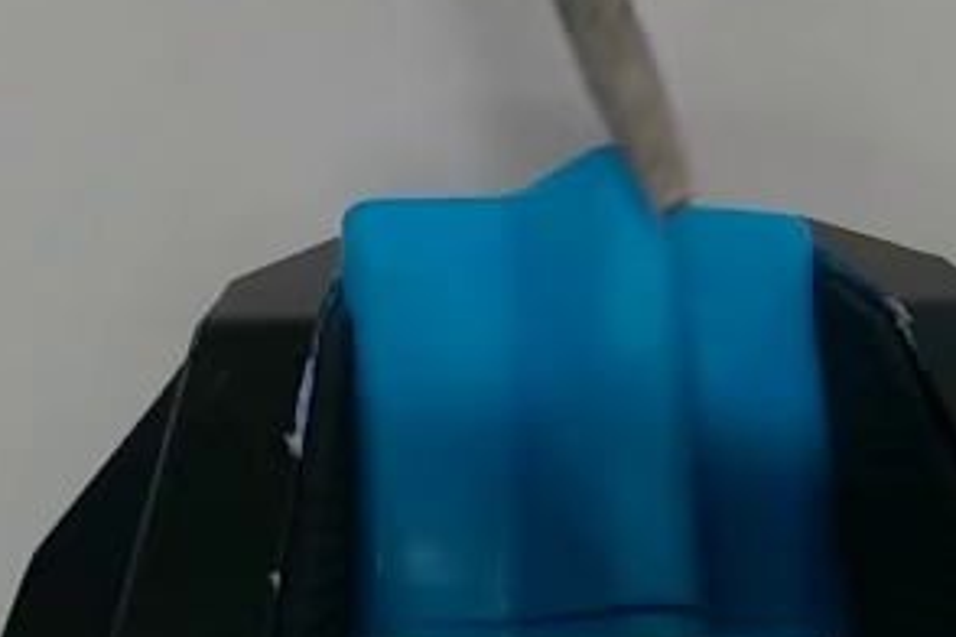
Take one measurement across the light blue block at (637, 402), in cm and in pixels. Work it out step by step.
Real span ≈ 2.9 cm
Edges: (358, 415), (823, 394)
Apparent span = √((823 - 358)² + (415 - 394)²) = 465 px
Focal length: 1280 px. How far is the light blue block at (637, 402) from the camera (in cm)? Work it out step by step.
Distance = focal length · real span / apparent span = 1280 · 2.9 / 465 = 8.0 cm
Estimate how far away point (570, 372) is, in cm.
7.7
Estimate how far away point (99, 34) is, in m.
0.111
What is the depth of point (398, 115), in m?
0.109
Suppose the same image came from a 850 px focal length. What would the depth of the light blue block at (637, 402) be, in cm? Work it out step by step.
Distance = focal length · real span / apparent span = 850 · 2.9 / 465 = 5.3 cm
